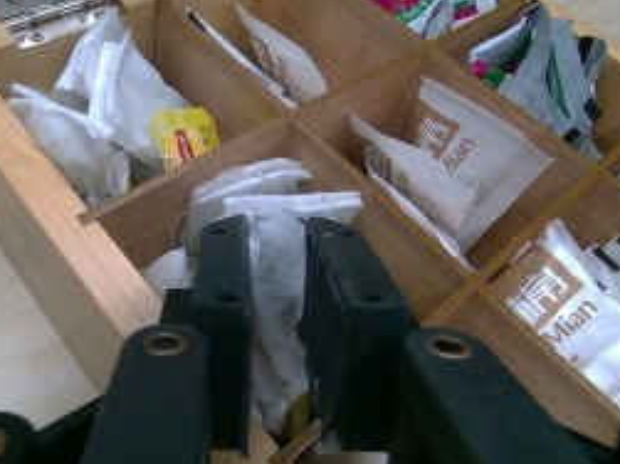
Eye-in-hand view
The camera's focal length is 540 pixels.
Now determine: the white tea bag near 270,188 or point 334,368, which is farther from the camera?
Farther: the white tea bag near 270,188
